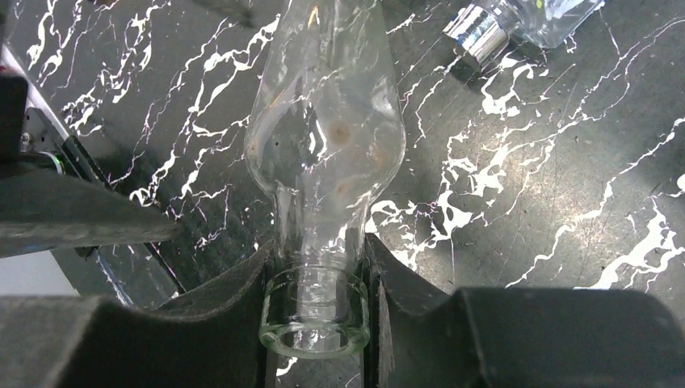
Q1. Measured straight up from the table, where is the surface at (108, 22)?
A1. 0 mm

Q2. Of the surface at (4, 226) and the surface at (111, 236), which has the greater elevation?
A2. The surface at (4, 226)

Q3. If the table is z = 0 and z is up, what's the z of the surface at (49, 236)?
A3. 186 mm

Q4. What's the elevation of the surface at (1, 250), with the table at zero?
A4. 196 mm

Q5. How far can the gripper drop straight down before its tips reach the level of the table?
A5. 131 mm

